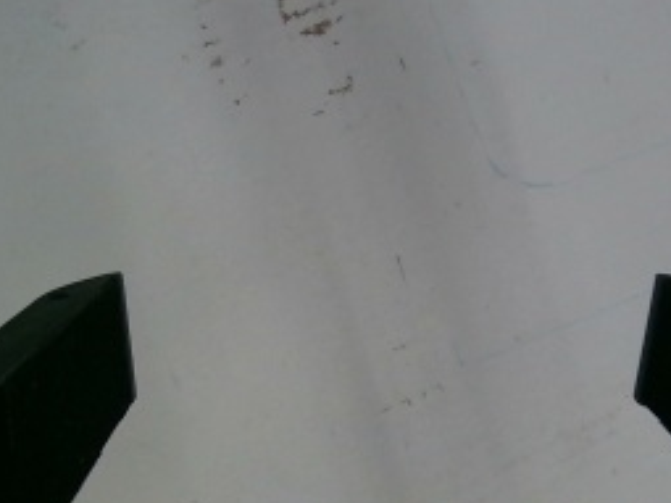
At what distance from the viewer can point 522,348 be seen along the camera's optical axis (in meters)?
0.297

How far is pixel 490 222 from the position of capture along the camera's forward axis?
0.299 m

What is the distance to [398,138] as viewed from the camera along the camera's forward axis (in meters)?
0.295

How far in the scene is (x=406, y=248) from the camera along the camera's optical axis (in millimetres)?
292

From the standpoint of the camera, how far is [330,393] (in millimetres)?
283

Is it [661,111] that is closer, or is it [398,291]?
[398,291]

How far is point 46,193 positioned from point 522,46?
0.835 feet

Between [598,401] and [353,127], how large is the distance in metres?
0.193

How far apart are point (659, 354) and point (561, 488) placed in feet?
0.776

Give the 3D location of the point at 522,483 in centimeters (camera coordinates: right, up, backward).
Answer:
(9.7, -12.0, -29.3)

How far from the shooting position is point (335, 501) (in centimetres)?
28.1

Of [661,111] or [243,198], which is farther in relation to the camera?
[661,111]

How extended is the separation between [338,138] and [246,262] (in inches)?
3.07

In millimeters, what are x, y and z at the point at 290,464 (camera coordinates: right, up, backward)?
(-22, -106, -279)

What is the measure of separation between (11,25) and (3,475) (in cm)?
27.8

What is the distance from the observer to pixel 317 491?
0.280m

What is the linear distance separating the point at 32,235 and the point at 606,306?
29.4cm

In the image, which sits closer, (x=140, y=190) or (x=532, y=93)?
(x=140, y=190)

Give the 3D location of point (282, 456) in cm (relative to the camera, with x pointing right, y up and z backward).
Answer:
(-2.6, -10.1, -27.9)

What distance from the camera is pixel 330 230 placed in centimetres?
28.8

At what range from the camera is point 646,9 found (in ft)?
1.042
